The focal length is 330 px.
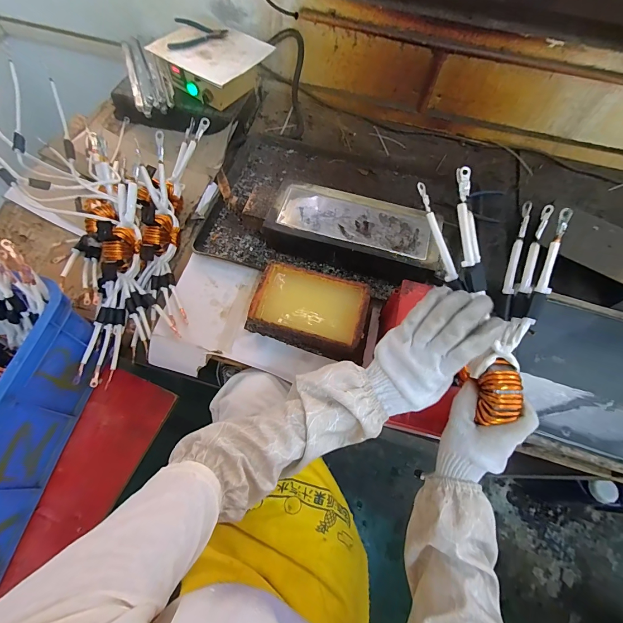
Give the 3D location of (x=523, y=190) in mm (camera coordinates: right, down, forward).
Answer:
(550, -315, 851)

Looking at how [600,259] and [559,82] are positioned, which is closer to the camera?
[600,259]

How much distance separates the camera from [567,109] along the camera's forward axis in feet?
2.70

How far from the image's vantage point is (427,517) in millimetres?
390

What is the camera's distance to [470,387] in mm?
400

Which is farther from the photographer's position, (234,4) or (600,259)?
(234,4)

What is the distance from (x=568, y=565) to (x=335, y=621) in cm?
124.4

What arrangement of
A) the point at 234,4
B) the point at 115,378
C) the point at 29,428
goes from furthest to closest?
the point at 234,4 > the point at 115,378 > the point at 29,428

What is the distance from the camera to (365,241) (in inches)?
24.95

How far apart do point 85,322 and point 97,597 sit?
533mm

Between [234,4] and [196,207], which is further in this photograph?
[234,4]

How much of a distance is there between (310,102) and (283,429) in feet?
3.05

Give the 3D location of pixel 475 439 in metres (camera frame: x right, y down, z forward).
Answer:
(0.194, 0.151, 0.387)

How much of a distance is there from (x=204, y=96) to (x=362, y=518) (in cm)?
141.0

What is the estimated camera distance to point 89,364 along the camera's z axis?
0.59m

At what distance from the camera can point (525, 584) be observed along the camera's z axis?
1116 millimetres

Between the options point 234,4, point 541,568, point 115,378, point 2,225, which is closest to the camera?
point 115,378

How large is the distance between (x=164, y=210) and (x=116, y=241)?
0.425 feet

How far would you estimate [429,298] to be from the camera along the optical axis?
0.36 meters

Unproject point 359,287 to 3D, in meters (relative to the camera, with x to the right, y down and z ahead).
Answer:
(0.089, -0.044, 0.606)

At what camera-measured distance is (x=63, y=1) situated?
1013mm

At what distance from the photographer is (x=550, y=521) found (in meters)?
1.19

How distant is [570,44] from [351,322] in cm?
80.2
